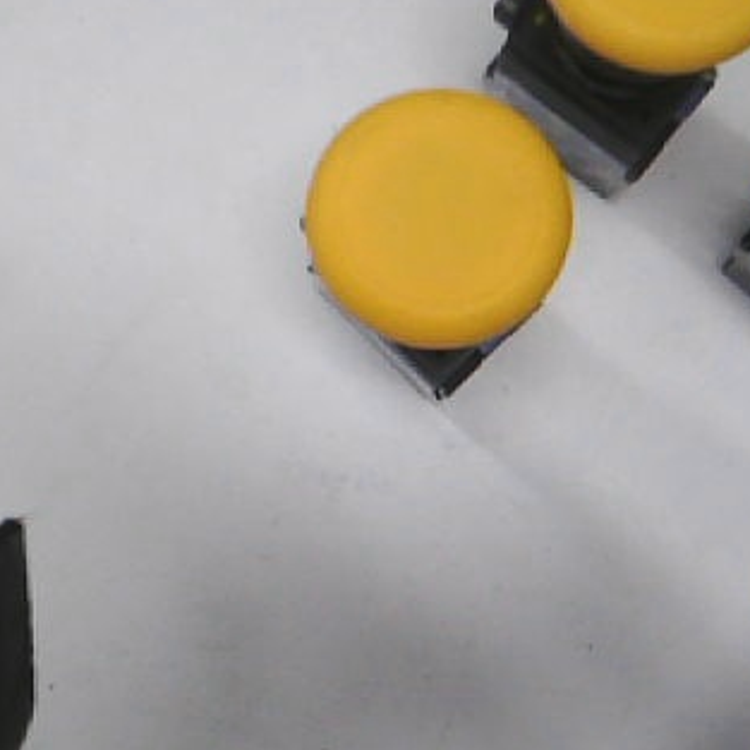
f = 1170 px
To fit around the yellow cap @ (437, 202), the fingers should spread 3.7 centimetres.
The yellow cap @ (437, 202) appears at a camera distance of 16.6 centimetres.
